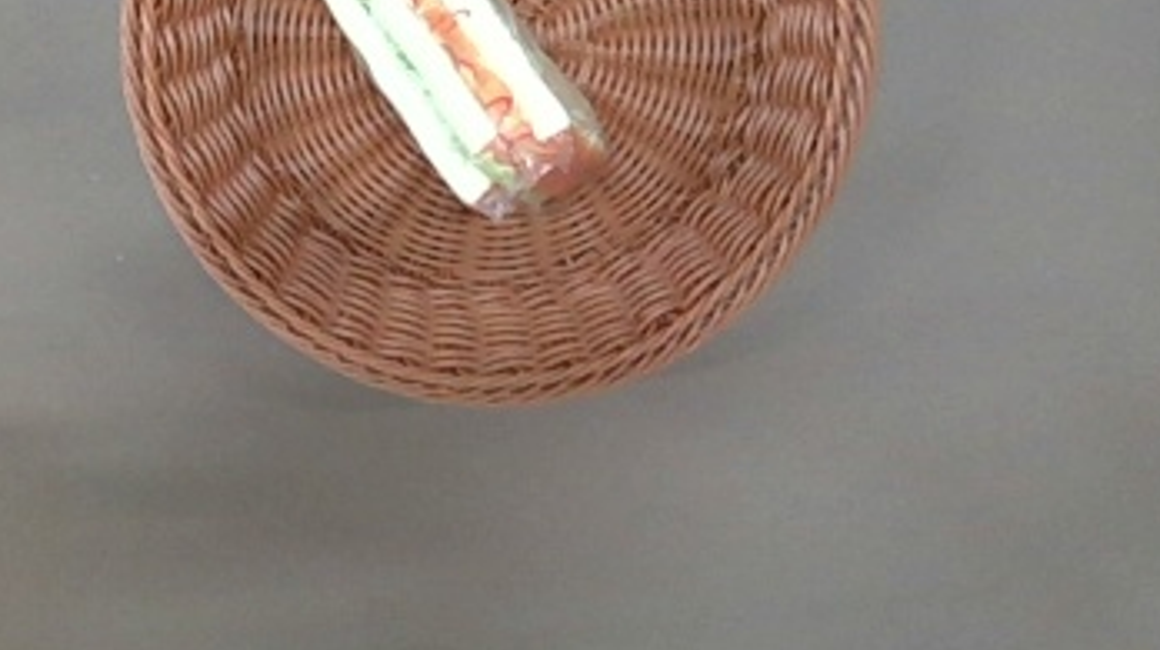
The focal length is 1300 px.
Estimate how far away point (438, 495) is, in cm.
61.9
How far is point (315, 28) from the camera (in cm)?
54.3
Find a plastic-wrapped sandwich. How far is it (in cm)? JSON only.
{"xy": [508, 128], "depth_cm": 44.1}
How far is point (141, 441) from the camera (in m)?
0.617
